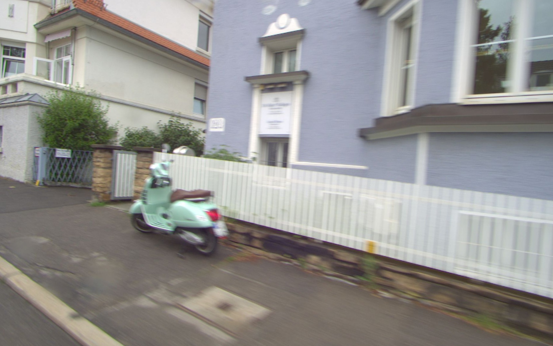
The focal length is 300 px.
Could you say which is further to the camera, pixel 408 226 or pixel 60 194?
pixel 60 194

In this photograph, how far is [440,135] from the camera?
405 centimetres

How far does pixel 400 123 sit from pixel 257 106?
3.48m

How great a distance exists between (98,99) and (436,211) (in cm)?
1176

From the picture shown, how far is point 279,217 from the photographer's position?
15.1 ft

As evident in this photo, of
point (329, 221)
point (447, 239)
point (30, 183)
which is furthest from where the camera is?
point (30, 183)

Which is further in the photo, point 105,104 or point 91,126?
point 105,104

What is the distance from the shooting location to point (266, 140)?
716cm

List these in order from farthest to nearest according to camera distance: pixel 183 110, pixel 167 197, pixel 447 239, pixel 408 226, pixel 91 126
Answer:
pixel 183 110, pixel 91 126, pixel 167 197, pixel 408 226, pixel 447 239

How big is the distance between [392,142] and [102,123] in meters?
9.55

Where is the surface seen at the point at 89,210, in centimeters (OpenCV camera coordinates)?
(-394, 76, 645)

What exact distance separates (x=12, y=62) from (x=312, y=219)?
14.3 metres

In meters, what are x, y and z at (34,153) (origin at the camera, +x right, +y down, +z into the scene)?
(-7.14, -0.55, 9.08)

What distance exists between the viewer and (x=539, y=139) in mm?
3515

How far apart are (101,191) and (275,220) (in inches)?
181

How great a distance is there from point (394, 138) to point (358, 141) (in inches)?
37.7

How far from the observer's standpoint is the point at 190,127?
1493 cm

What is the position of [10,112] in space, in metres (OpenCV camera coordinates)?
(-8.34, -1.82, 9.69)

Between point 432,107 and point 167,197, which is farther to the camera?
point 167,197

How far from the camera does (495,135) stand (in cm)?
374

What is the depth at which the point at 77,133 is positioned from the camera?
31.2ft

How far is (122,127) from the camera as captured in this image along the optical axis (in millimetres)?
12123

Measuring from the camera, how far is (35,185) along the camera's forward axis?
869cm
